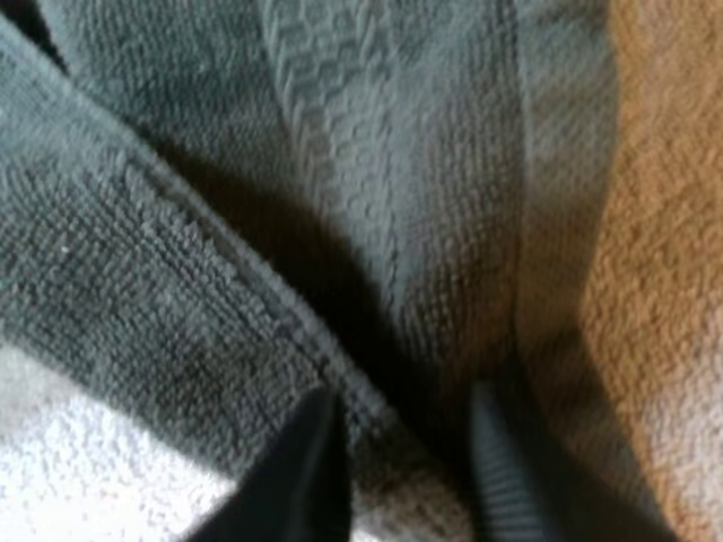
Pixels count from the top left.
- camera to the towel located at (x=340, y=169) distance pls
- 5.1 inches
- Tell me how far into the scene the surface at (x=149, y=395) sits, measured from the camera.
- 5.0 inches
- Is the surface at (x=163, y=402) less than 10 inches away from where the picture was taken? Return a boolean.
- true
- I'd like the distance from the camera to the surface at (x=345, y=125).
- 5.1 inches
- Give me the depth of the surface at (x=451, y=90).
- 4.7 inches
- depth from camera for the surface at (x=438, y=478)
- 4.7 inches
